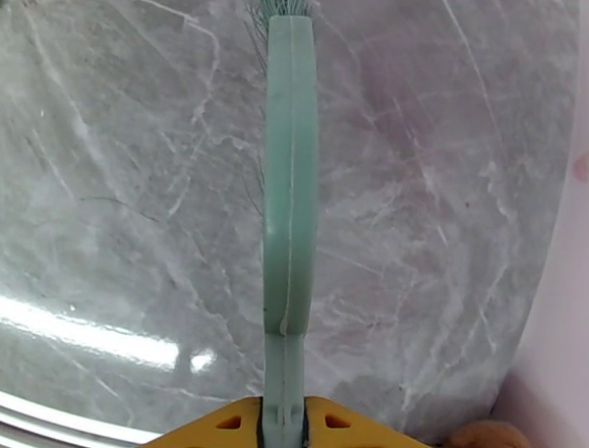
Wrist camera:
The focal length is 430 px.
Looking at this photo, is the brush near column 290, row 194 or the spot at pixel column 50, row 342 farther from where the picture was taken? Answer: the spot at pixel column 50, row 342
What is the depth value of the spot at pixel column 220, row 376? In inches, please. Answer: 11.6 in
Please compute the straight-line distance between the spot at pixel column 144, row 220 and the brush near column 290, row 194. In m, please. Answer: 0.210 m
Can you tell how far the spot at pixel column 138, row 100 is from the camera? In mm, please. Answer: 248 mm
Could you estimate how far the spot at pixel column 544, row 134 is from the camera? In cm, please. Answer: 36.2 cm
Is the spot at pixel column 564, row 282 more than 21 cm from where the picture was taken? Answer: yes
